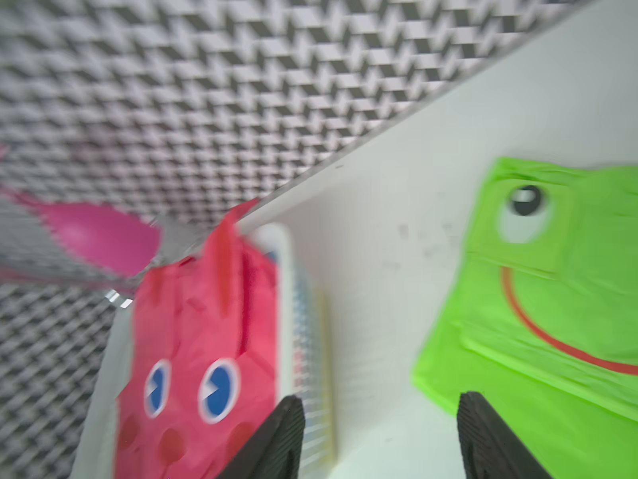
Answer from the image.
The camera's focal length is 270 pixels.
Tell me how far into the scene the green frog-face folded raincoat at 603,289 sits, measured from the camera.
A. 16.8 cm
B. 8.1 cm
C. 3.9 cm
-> A
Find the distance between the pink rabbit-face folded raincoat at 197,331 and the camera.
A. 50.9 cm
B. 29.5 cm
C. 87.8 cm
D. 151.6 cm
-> B
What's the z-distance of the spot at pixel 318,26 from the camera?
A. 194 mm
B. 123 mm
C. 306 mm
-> C
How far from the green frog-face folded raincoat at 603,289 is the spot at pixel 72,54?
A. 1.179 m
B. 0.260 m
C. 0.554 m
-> C
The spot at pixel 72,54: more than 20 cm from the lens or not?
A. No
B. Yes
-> B
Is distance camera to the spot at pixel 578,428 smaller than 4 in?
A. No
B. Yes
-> A
